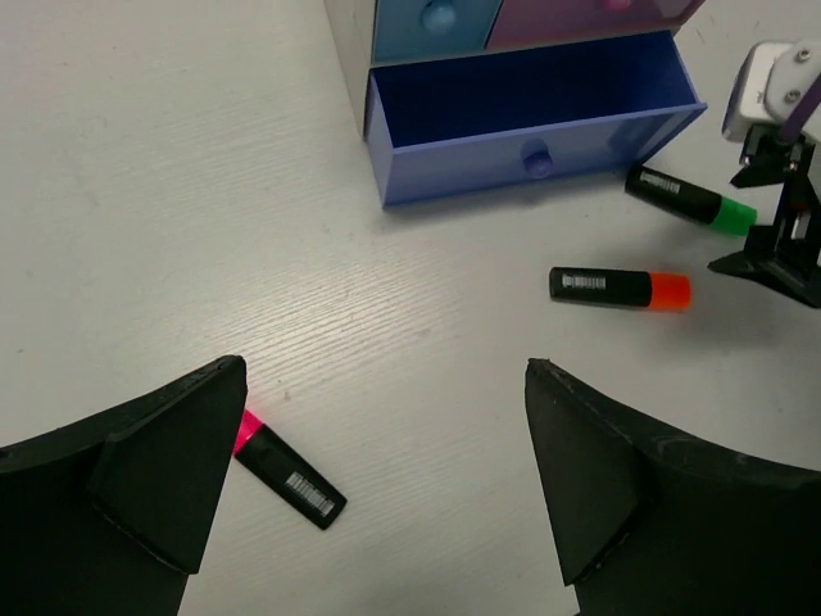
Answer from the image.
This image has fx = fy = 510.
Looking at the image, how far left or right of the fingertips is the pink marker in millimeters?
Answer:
66 to the left
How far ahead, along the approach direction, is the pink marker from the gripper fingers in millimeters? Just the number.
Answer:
37
